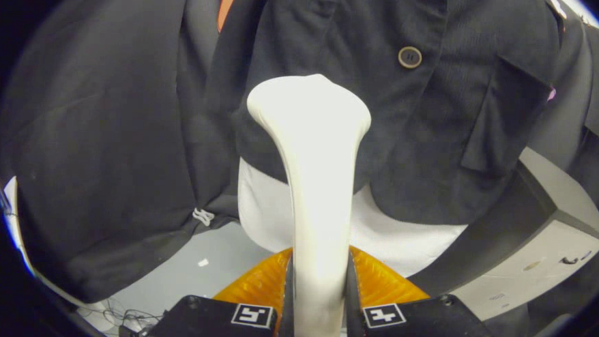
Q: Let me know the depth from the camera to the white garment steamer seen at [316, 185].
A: 5.1 inches.
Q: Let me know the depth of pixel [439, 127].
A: 7.3 inches.
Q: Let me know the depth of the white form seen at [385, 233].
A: 10.6 inches.
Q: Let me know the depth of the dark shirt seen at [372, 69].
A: 7.1 inches.
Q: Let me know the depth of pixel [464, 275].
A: 8.8 inches.
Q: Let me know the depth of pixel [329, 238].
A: 4.6 inches.
